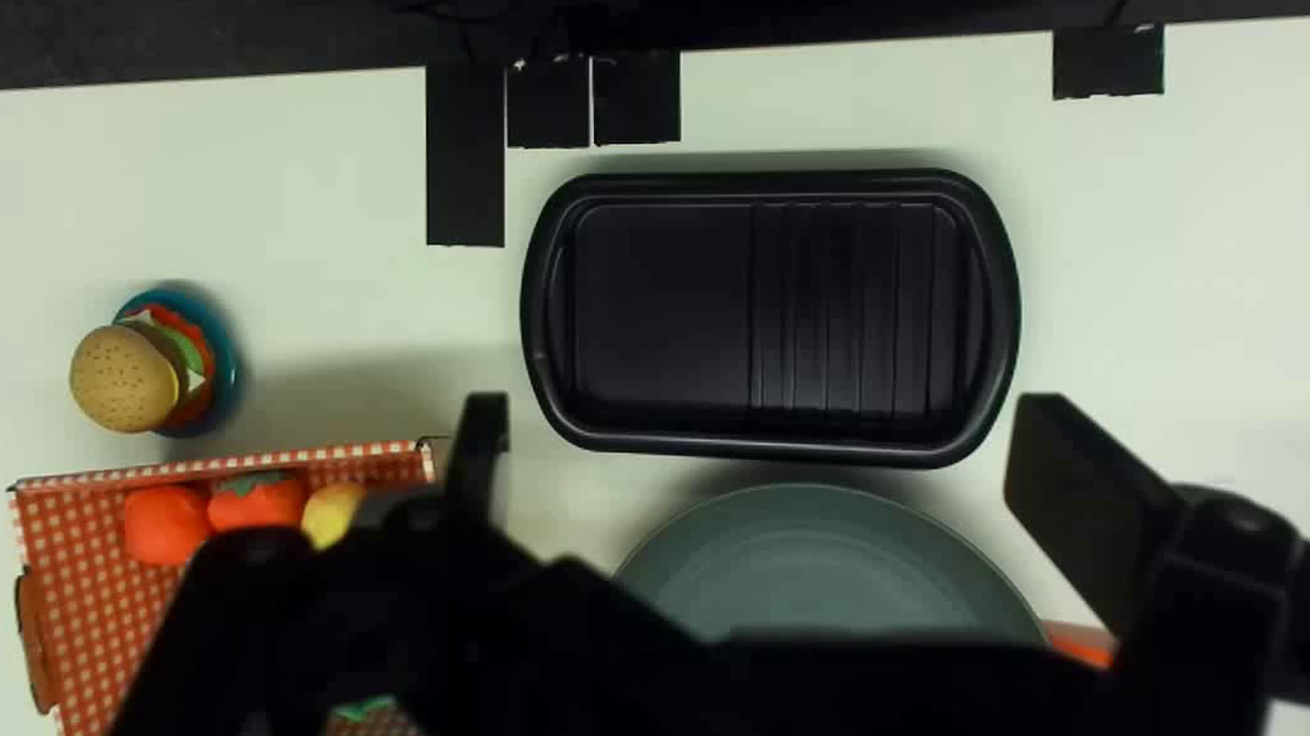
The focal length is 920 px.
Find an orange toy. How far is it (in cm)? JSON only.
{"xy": [168, 521], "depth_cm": 57.2}
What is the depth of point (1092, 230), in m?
0.472
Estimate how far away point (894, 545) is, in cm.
49.2
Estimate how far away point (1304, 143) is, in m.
0.445
